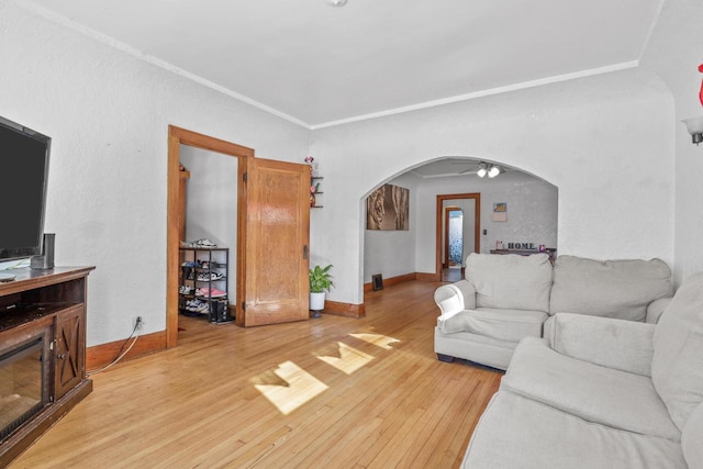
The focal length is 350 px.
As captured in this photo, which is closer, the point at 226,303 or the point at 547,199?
the point at 226,303

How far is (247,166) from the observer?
421 cm

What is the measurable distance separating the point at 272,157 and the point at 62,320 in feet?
9.69

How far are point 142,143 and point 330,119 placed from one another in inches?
90.5

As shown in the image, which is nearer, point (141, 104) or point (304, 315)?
point (141, 104)

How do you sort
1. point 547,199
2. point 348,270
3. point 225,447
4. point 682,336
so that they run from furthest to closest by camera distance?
point 547,199 > point 348,270 > point 225,447 > point 682,336

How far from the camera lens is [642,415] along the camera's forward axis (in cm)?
132

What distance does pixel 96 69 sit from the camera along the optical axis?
2812 mm

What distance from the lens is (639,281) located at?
2801mm

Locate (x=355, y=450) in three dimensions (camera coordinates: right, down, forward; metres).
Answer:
(0.02, 1.12, 1.81)

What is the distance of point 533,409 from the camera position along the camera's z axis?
1.38 m

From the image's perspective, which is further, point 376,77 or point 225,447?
point 376,77

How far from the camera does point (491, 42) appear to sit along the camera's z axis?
2.72 metres

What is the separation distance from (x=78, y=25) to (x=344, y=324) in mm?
3792

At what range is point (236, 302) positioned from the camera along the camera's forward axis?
436 cm

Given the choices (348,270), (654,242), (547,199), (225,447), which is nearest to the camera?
(225,447)

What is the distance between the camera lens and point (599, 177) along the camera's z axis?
3420 millimetres

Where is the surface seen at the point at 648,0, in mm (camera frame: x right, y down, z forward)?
(1846, -1453, 2172)

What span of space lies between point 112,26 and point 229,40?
863 millimetres

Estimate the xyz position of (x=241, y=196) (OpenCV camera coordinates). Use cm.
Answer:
(-135, -47, 429)

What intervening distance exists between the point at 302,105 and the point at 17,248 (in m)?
3.04

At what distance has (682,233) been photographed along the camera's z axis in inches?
113

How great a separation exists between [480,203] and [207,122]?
645 cm
